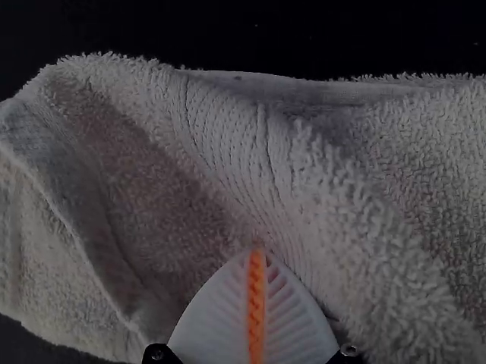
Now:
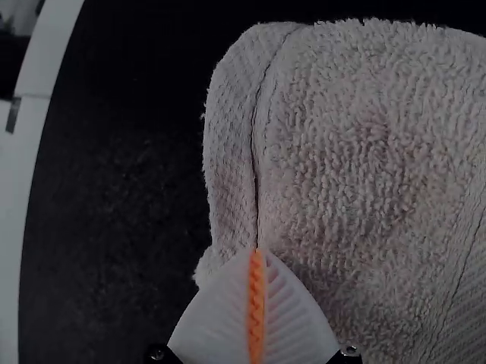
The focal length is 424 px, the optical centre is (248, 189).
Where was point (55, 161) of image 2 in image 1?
out of view
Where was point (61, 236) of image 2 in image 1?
out of view
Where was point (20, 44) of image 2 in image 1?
out of view
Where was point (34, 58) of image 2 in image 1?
out of view
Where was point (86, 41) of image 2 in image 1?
out of view
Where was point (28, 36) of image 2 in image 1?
out of view
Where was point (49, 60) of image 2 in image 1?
out of view
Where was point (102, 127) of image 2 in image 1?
out of view
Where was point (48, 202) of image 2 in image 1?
out of view
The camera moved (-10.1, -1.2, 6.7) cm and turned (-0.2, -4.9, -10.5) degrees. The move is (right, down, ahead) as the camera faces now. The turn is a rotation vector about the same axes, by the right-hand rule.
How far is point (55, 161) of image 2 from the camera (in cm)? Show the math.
Same point in image 1: out of view, so can't triangulate
Depth ≈ 29.2 cm
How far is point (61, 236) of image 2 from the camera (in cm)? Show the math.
Same point in image 1: out of view, so can't triangulate
Depth ≈ 27.4 cm
